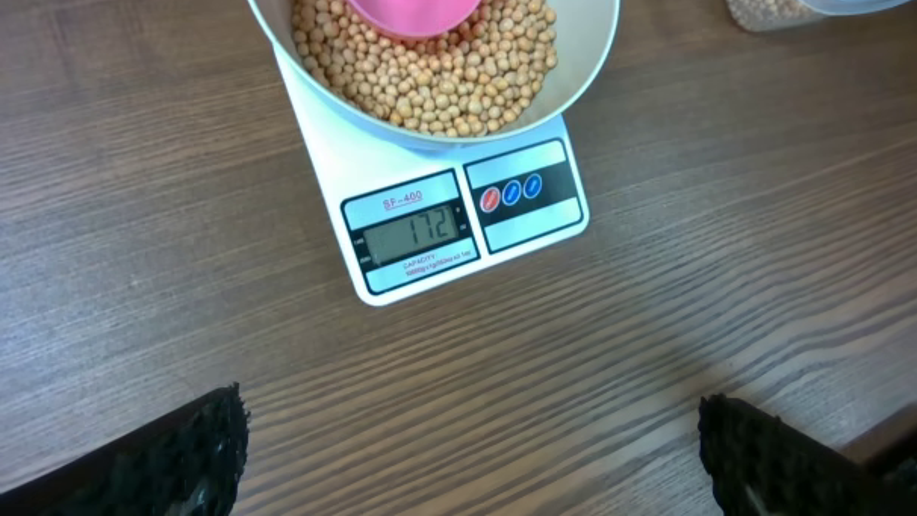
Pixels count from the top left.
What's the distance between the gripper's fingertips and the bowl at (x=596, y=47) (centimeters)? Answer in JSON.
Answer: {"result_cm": 19.3}
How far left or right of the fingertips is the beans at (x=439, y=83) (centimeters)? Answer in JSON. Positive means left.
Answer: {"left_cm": 2.4}
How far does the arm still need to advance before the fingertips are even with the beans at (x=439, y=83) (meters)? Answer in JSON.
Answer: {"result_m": 0.196}
